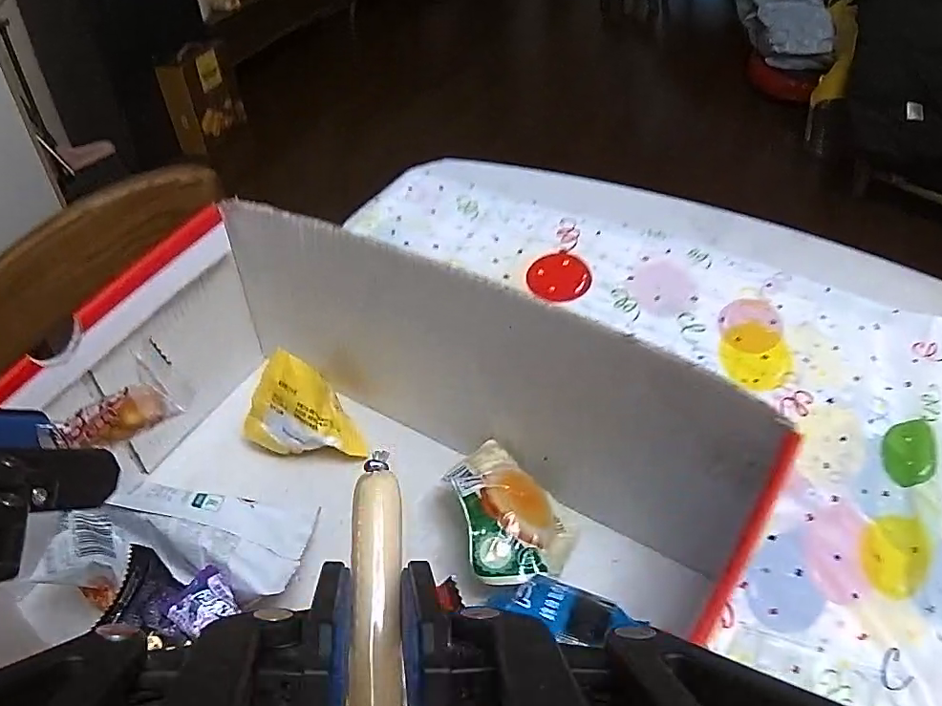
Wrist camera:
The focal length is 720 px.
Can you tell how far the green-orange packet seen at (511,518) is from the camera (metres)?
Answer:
0.280 metres or so.
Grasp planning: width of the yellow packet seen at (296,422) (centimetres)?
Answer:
About 3.9 centimetres across.
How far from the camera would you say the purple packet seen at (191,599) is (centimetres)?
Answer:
The purple packet seen at (191,599) sits about 27.0 centimetres away.
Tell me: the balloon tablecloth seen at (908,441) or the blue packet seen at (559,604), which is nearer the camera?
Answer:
The blue packet, I think.
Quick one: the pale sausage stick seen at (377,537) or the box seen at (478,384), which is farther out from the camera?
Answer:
The box is further away.
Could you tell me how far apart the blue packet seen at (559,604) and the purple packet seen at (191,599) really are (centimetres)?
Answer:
Roughly 14.1 centimetres.
